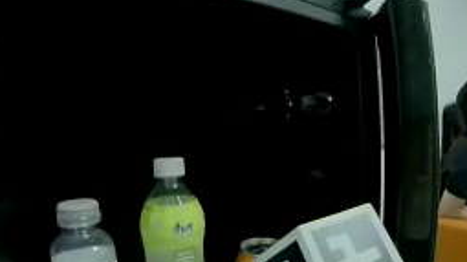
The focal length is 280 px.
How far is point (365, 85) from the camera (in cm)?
27.0
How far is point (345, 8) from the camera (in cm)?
25.7
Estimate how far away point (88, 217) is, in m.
0.23
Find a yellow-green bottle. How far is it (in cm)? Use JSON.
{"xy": [173, 217], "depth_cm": 24.9}
